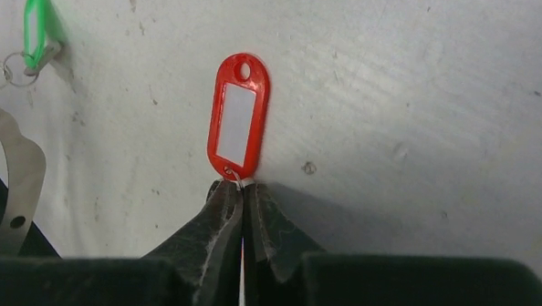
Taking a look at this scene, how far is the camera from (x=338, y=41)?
0.119 meters

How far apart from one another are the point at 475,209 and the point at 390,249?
0.029 metres

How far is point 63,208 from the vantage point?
0.868ft

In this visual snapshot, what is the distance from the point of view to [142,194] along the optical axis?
0.663ft

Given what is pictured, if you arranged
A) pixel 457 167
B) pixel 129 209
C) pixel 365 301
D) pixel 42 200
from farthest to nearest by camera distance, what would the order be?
pixel 42 200 > pixel 129 209 > pixel 457 167 > pixel 365 301

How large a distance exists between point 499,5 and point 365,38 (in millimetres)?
34

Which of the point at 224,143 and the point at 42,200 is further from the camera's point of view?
the point at 42,200

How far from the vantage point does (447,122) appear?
108 mm

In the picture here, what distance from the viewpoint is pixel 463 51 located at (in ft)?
0.331

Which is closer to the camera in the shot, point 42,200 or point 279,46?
point 279,46

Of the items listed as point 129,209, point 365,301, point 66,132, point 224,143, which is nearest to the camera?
point 365,301

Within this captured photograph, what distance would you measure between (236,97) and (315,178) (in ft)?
0.135

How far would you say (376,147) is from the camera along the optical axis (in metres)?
0.121

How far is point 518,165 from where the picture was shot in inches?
3.96

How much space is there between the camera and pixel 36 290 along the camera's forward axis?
3.2 cm

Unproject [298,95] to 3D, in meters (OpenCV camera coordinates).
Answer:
(0.009, -0.019, 0.132)

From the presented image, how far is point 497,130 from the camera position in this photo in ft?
0.332

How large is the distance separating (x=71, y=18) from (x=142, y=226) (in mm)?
116

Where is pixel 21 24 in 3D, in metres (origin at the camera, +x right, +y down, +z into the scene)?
(-0.155, -0.080, 0.234)

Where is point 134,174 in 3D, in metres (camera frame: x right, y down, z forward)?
(-0.071, 0.011, 0.202)

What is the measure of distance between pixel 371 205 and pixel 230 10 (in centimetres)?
8.3

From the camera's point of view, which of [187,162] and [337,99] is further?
[187,162]

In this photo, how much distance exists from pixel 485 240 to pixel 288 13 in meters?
0.088
